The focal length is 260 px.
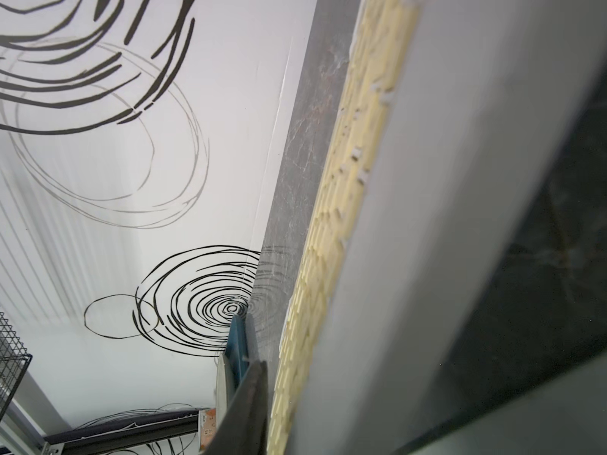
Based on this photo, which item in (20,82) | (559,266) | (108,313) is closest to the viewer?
(559,266)

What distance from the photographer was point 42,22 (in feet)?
0.656

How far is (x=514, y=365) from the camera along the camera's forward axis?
2.89 inches

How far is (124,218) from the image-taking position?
12.74 inches

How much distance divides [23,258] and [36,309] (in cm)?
10.5

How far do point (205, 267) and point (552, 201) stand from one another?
0.414 m

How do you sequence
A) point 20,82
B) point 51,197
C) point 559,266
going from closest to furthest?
1. point 559,266
2. point 20,82
3. point 51,197

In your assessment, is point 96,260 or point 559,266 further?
point 96,260

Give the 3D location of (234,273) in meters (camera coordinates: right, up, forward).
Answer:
(-0.120, -0.073, 0.432)

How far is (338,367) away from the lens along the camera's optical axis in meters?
0.103

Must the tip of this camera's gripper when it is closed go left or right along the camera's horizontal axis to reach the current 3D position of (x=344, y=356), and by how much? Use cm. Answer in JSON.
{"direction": "right", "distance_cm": 2.1}

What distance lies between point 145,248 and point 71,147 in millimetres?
149

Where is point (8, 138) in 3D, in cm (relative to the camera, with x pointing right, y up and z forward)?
(-29.7, 8.3, 23.8)

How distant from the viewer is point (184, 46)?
9.24 inches

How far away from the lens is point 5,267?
1.034 ft

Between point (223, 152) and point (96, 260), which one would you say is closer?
point (223, 152)

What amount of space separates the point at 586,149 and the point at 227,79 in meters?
0.276

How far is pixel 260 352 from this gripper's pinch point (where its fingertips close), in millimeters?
263

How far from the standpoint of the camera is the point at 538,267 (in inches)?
2.76

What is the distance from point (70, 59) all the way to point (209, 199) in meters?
0.180

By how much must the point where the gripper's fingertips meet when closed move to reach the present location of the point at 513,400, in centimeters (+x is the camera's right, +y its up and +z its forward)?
(6.1, 0.7, -2.4)

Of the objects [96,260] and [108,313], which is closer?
[96,260]

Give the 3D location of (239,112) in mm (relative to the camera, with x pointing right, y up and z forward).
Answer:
(-72, 120, 282)

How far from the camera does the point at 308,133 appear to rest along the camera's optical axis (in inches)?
8.49

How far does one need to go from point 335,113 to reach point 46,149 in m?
0.305

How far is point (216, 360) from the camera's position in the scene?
590mm

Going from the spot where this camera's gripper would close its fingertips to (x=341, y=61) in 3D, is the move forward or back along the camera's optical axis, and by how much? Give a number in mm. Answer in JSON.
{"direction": "forward", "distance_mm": 74}
